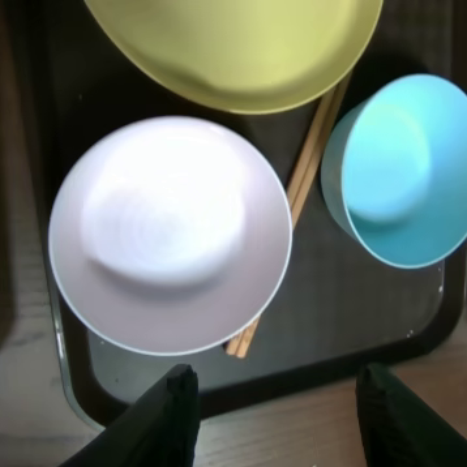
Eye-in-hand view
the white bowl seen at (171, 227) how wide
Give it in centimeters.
11.9 cm
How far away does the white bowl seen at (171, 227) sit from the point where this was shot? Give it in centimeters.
25.0 cm
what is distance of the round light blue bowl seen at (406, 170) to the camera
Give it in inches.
12.4 in
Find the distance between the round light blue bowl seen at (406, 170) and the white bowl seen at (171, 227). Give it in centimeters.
17.6 cm
